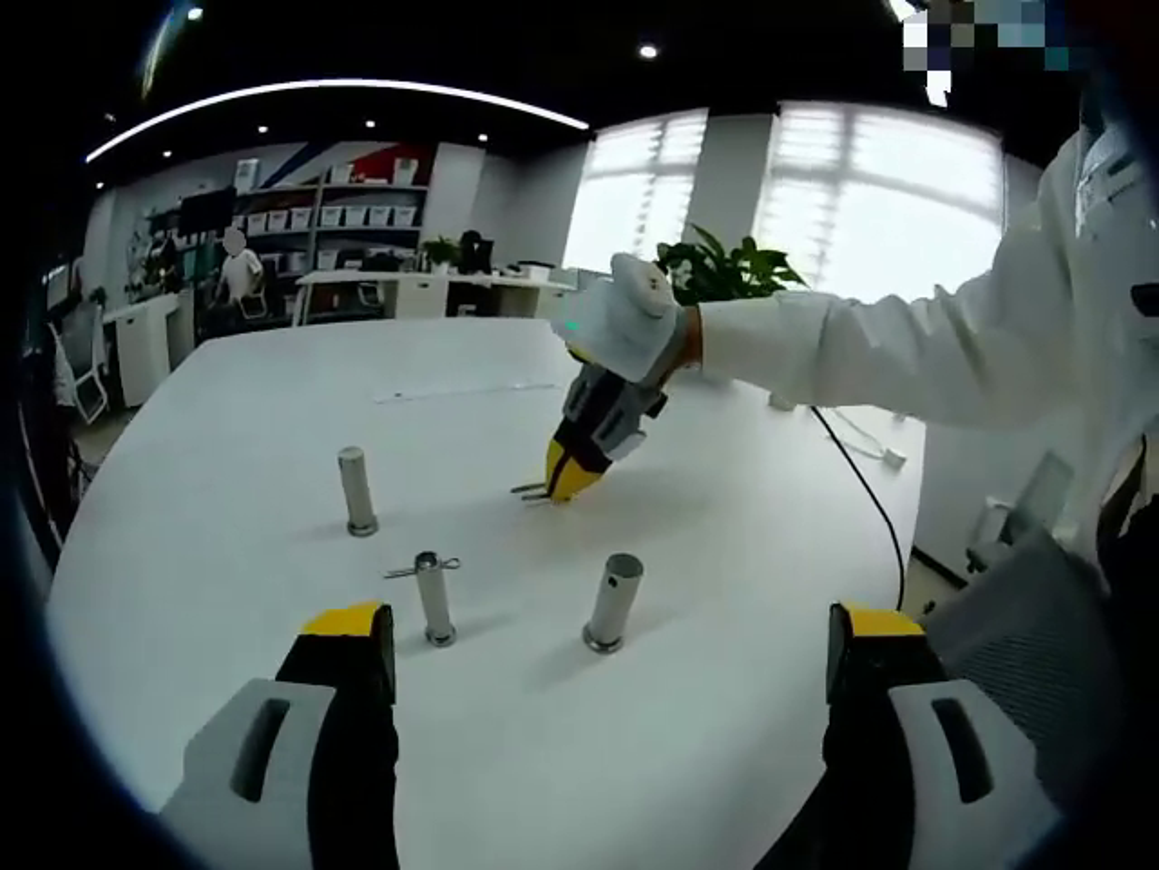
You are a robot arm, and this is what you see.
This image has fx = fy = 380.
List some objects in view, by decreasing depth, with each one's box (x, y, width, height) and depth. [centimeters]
- white storage bin: [393, 158, 25, 29]; 362.6 cm
- white storage bin: [344, 205, 24, 22]; 351.8 cm
- green potted plant: [422, 236, 36, 40]; 283.9 cm
- white desk: [292, 270, 284, 56]; 243.6 cm
- green potted plant: [656, 225, 150, 79]; 81.3 cm
- metal cylindrical pin: [339, 446, 39, 90]; 23.9 cm
- metal cylindrical pin: [583, 553, 60, 101]; 18.2 cm
- metal cylindrical pin: [415, 551, 41, 96]; 18.1 cm

